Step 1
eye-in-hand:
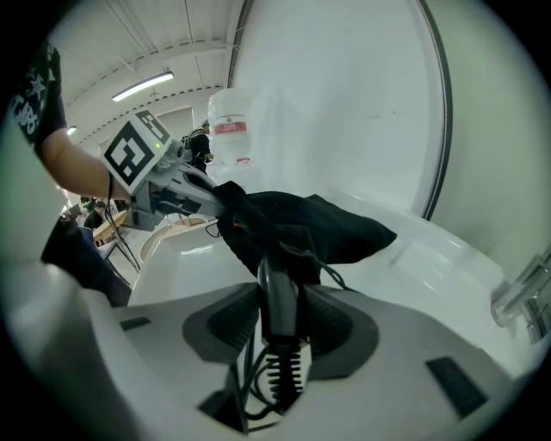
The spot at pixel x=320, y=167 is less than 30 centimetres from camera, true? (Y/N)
N

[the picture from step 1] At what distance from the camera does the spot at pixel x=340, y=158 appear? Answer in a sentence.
That's 35.3 centimetres.

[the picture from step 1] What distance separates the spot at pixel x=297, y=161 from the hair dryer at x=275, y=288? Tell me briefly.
59.8 centimetres

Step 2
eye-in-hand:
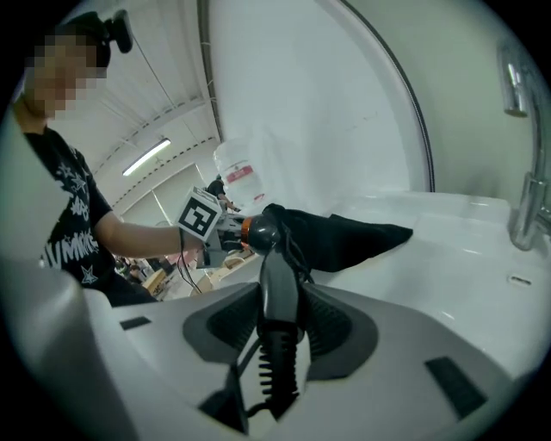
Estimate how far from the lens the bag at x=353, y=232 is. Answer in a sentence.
The camera is 22.4 centimetres from the bag at x=353, y=232.

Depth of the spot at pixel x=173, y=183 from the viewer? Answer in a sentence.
The spot at pixel x=173, y=183 sits about 283.6 centimetres away.

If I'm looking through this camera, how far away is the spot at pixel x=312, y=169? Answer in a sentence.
It's about 56.7 centimetres away.

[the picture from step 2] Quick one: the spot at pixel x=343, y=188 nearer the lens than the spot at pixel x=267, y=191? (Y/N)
Y

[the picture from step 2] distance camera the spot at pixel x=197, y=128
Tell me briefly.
Roughly 226.8 centimetres from the viewpoint.

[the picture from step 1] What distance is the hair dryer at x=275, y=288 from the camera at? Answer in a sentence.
The depth is 9.7 centimetres.

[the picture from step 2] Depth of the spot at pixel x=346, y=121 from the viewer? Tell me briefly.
Around 29.6 centimetres.

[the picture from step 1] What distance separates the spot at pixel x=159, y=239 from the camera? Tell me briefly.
22.7 centimetres.

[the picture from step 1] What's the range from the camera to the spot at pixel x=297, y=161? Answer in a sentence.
It's roughly 58.5 centimetres from the lens.

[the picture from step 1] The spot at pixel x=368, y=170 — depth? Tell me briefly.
Approximately 27.9 centimetres.

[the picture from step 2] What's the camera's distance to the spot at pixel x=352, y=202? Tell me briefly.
Maybe 40.2 centimetres.

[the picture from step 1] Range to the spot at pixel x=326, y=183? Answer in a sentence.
That's 44.3 centimetres.

